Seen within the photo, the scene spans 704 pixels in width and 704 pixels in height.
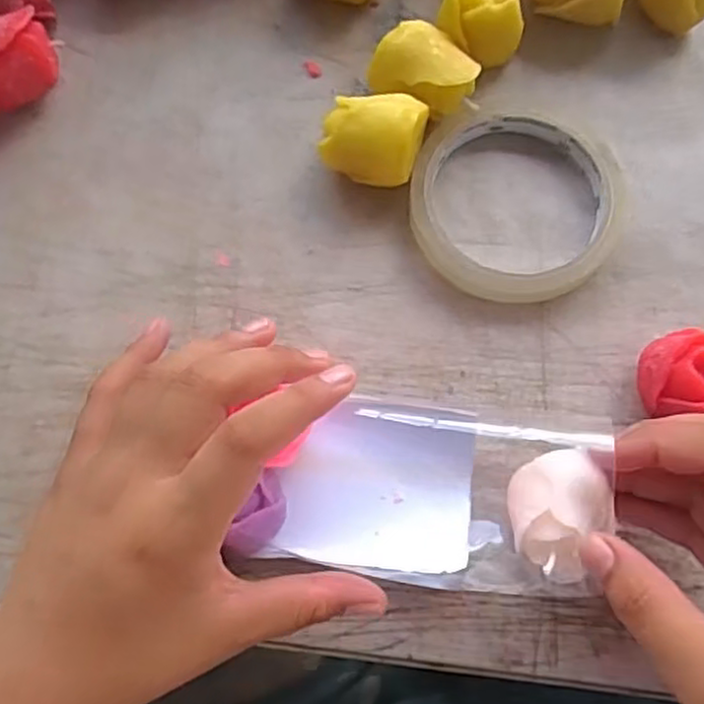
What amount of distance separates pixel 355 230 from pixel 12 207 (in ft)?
0.50

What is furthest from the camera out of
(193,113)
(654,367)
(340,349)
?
(193,113)

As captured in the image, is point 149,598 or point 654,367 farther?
point 654,367

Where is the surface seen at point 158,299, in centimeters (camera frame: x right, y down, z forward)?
(-8.5, -2.3, 30.9)

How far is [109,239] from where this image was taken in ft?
1.03

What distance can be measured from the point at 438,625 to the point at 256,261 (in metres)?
0.17

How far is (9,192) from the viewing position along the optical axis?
0.32 metres

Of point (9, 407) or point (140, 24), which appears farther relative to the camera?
point (140, 24)

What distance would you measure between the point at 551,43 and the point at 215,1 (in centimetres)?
16.6

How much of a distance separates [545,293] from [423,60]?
112 mm

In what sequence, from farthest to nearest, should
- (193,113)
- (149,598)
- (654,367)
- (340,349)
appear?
(193,113) > (340,349) > (654,367) > (149,598)

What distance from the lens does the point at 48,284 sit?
308 mm

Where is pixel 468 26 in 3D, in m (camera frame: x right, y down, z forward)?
(0.051, -0.142, 0.306)

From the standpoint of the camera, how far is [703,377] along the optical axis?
0.26 m

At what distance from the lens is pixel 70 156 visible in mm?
326

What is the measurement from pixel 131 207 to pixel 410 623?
0.705ft

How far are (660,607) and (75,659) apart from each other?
177mm

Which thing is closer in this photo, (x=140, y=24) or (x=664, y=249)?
(x=664, y=249)

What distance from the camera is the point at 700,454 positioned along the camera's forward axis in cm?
21.6

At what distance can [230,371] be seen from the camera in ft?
0.78

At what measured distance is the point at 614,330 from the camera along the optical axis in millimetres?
300

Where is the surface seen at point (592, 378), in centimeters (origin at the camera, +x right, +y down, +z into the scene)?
(10.0, 1.1, 29.4)

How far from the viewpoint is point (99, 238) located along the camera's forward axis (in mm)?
315
